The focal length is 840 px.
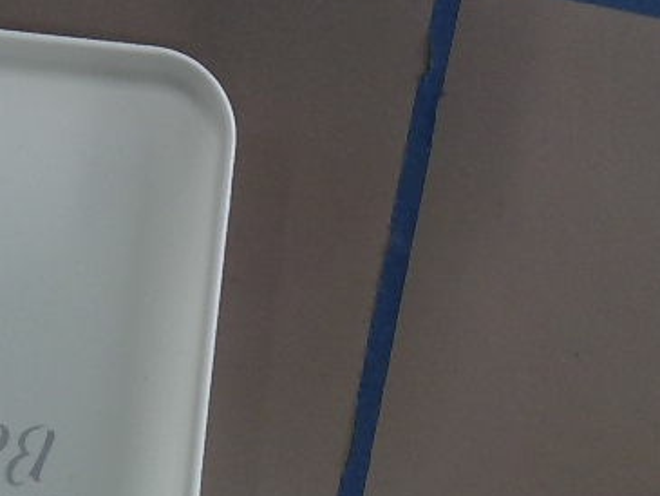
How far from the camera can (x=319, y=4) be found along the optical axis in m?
0.331

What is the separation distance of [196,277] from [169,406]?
0.051 meters

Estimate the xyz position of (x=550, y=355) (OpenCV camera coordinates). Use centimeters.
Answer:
(8.8, 4.3, 34.4)

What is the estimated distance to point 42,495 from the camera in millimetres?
315

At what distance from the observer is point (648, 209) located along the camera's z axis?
13.73 inches

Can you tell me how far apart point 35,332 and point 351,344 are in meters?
0.124

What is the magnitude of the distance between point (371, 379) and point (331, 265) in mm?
48

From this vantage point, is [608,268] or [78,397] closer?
[78,397]

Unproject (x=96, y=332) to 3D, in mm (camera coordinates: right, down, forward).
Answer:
(-91, 33, 318)

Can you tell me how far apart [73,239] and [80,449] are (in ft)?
0.270

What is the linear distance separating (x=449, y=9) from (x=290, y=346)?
0.146 metres

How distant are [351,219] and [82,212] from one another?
0.105 metres

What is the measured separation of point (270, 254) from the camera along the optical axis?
328 millimetres

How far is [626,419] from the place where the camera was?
34.8cm

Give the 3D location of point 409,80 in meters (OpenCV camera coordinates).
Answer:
(0.031, -0.066, 0.336)

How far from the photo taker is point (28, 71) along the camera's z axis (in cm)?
31.4

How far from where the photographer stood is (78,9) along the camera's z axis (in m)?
0.319

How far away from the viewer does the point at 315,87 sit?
331 mm

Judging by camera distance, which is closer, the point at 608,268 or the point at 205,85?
the point at 205,85

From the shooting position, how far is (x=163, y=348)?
32.1 cm

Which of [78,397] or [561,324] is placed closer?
[78,397]
